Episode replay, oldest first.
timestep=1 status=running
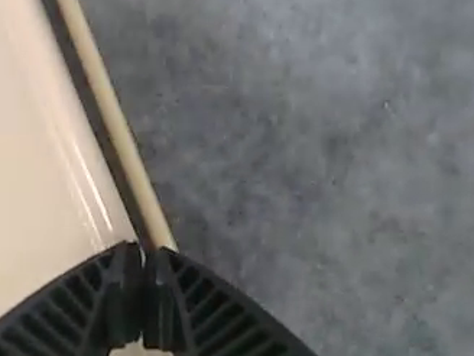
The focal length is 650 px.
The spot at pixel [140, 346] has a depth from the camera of 13 cm.
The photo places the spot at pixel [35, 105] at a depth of 12 cm.
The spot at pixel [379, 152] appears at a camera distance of 20 cm.
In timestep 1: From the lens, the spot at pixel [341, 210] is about 20 cm away.
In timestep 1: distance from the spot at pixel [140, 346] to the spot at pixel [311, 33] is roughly 11 cm
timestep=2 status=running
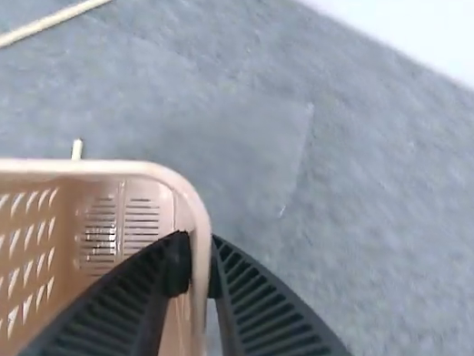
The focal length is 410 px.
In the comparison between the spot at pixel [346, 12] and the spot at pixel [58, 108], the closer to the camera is the spot at pixel [58, 108].
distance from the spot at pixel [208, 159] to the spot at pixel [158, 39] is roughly 9 cm
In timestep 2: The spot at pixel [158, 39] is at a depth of 30 cm.
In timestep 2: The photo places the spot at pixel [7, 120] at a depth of 25 cm.
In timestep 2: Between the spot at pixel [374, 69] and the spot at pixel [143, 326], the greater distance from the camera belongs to the spot at pixel [374, 69].
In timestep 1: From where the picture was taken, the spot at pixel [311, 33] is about 20 cm away.
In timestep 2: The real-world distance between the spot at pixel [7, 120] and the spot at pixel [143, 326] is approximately 21 cm.
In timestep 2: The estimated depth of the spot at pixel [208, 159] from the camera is 30 cm.
